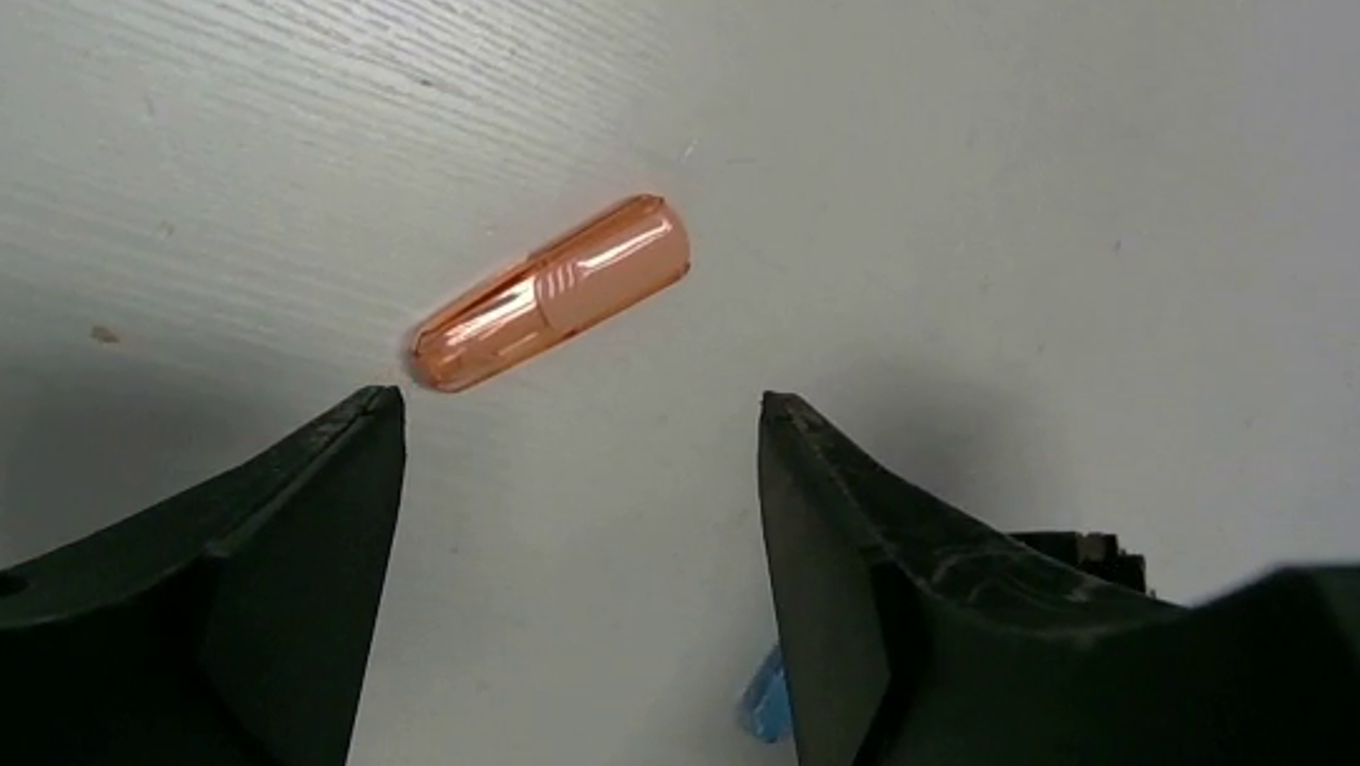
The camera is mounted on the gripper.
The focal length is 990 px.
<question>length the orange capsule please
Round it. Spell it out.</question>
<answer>nine centimetres</answer>
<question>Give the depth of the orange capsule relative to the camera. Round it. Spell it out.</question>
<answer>twenty-eight centimetres</answer>
